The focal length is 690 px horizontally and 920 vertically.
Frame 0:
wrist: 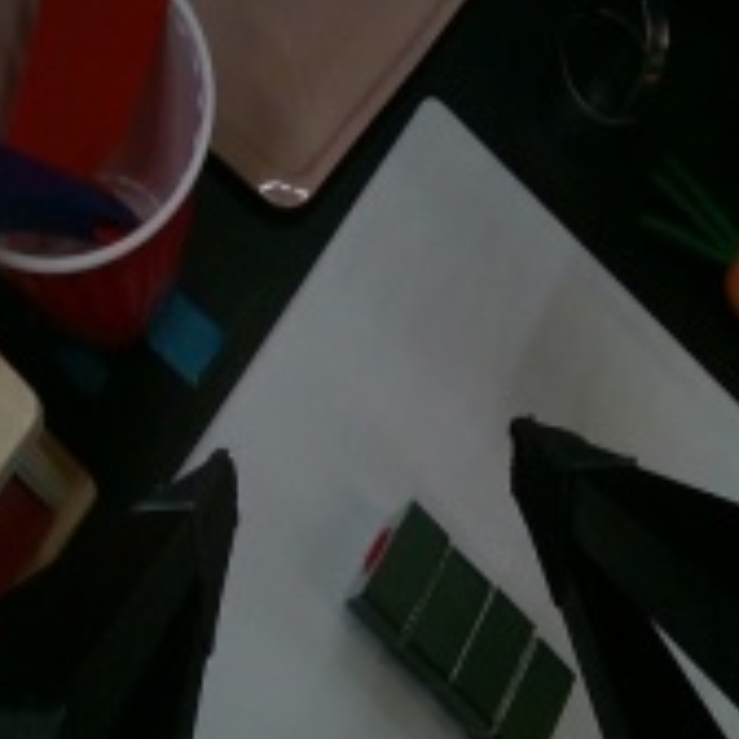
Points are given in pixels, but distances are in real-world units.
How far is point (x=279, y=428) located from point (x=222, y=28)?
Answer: Straight line: 16.3 cm.
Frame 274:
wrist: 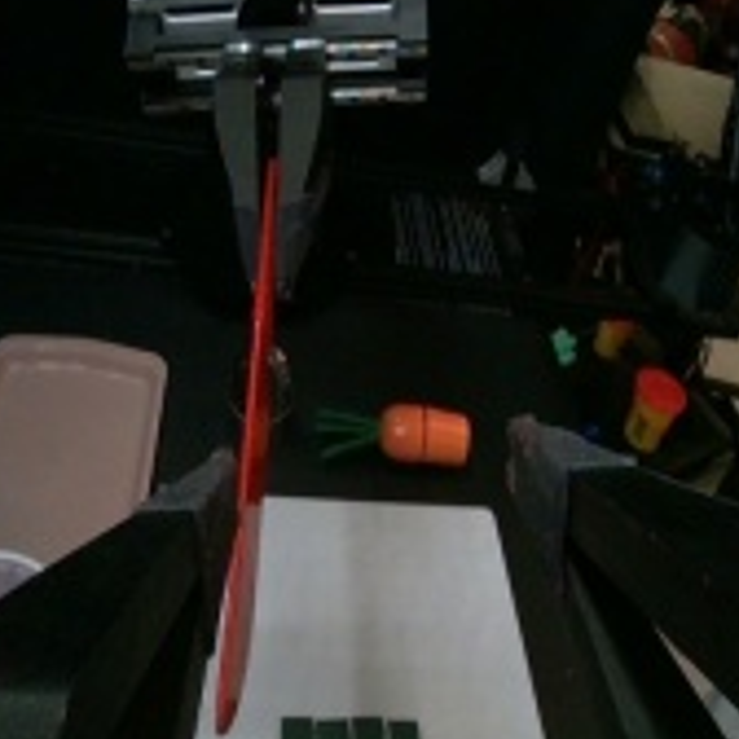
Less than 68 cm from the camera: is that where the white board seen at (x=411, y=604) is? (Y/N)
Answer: Y.
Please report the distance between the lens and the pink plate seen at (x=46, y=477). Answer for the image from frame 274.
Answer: About 50.8 cm from the camera.
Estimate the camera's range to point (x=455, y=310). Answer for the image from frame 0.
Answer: I'd say 34.9 cm.
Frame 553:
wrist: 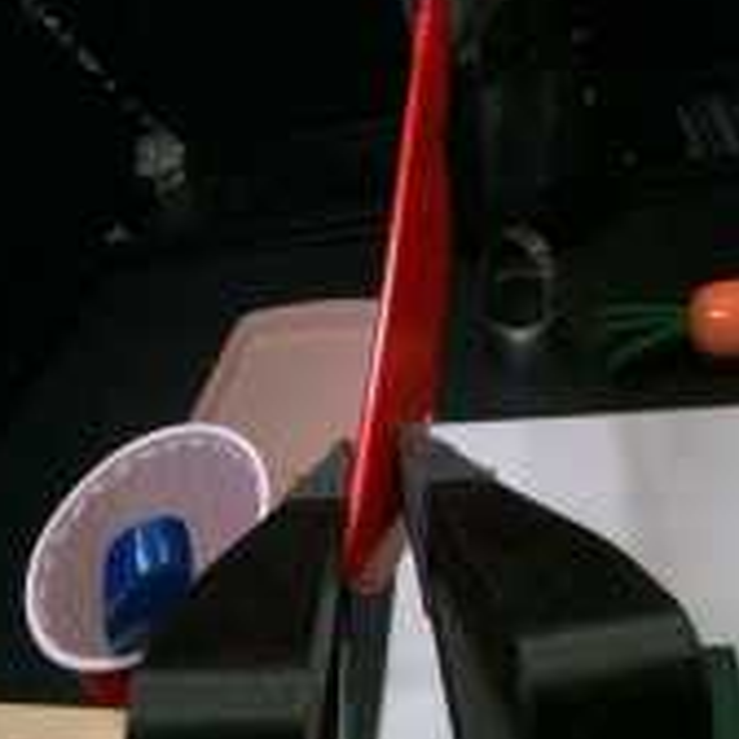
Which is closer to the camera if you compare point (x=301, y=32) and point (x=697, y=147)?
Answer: Closer: point (x=697, y=147)
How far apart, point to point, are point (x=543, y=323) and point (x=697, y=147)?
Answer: Roughly 25.2 cm in a straight line.
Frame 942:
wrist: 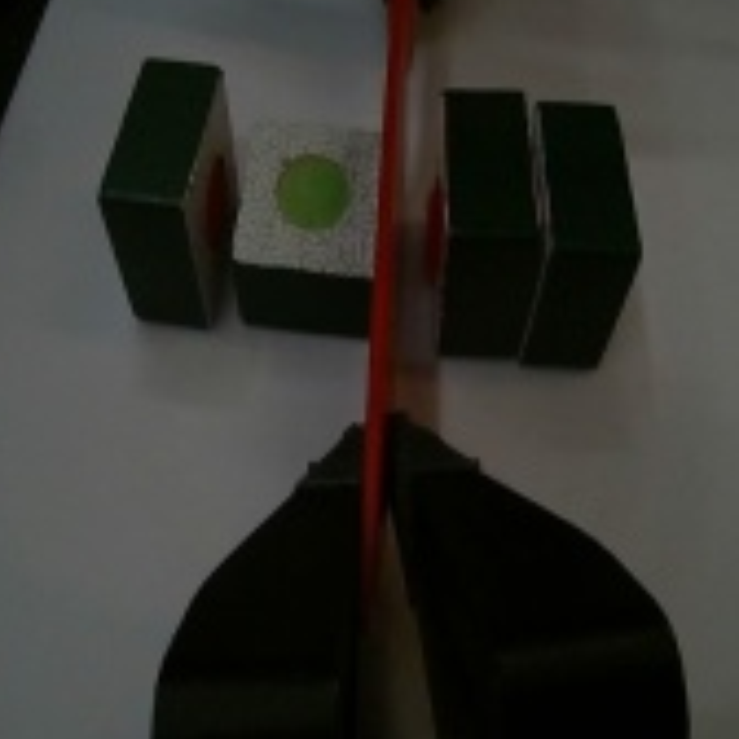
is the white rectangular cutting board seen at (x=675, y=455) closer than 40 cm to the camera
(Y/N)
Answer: Y.
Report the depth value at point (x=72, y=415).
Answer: Estimated at 17.1 cm.
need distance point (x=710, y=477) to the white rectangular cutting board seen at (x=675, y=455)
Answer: I get 0.9 cm.
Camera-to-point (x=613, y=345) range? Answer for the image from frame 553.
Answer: 45.0 cm.
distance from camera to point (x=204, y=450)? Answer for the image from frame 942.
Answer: Approximately 16.8 cm.
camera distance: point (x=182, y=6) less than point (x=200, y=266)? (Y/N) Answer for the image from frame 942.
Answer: N.
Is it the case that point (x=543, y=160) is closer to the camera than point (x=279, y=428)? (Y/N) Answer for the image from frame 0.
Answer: N.
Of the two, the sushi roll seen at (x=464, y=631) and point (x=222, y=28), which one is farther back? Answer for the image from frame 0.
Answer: It's point (x=222, y=28).
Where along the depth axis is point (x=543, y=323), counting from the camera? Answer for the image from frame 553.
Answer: Maybe 43.8 cm.
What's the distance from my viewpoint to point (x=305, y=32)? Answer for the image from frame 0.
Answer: Maybe 36.7 cm.
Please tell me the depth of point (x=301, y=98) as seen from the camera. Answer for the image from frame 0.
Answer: It's roughly 35.8 cm from the lens.
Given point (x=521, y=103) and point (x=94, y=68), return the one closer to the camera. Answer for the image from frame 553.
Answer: Pretty sure it's point (x=521, y=103).
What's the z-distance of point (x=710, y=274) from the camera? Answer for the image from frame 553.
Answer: That's 48.7 cm.
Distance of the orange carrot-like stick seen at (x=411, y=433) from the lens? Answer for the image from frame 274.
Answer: It's 57.1 cm away.
